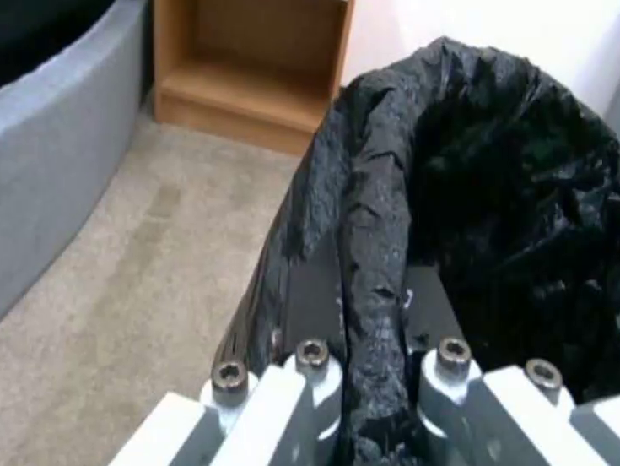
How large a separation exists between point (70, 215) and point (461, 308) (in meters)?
0.585

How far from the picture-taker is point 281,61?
3.832 feet

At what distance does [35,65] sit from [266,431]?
659 millimetres

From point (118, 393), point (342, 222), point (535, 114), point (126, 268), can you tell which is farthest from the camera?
point (126, 268)

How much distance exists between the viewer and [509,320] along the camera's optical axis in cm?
23.1

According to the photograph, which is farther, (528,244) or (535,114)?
(528,244)

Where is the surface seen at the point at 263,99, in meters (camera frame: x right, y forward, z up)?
(-0.107, 0.975, 0.233)

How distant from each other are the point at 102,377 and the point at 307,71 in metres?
0.845

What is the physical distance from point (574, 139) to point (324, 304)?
16.6 cm

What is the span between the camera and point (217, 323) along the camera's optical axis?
1.910ft

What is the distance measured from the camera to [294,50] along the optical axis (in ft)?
3.788

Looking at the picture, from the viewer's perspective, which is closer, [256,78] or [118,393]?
[118,393]

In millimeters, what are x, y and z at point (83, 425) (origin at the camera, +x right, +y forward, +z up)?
(-247, 447, -159)

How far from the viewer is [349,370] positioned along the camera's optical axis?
91mm

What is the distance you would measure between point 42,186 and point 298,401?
58.6 centimetres

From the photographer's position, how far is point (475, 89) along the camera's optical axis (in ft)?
0.573

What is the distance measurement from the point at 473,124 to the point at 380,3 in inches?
41.01

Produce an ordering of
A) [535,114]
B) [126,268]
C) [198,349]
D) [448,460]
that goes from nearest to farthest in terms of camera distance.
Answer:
[448,460], [535,114], [198,349], [126,268]

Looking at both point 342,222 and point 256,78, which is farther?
point 256,78

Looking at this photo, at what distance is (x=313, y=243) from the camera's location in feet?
0.393

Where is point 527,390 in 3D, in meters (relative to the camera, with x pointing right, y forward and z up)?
(0.039, 0.072, -0.021)

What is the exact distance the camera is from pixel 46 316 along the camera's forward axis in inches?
20.91

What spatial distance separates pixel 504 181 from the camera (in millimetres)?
203
